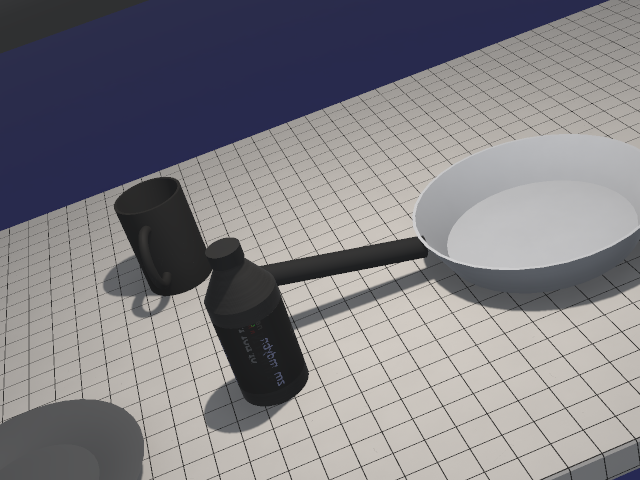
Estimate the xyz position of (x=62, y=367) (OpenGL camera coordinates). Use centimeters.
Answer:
(-26.5, -13.1, -96.6)

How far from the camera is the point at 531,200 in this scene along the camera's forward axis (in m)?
0.980

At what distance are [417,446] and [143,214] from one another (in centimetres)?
39.5

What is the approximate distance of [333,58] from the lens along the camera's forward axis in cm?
360.1

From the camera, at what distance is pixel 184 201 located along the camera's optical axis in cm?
100.0

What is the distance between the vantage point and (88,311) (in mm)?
1045

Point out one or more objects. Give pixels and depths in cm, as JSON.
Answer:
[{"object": "bottle", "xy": [253, 326], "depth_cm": 78.1}, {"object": "mug", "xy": [163, 235], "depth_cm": 98.5}]

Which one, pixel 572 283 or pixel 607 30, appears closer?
pixel 572 283

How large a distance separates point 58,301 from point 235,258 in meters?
0.393

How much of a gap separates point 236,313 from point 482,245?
28.8cm

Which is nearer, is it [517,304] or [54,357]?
[517,304]

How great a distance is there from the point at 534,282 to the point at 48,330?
0.532 m

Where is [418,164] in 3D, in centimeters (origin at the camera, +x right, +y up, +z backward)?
(11.7, 9.0, -111.9)

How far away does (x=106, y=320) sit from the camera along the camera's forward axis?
3.342 feet

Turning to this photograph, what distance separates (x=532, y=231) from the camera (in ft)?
3.059

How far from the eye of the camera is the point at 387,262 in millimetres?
897

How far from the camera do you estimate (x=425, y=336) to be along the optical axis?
2.784ft

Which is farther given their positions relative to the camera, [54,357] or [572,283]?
[54,357]
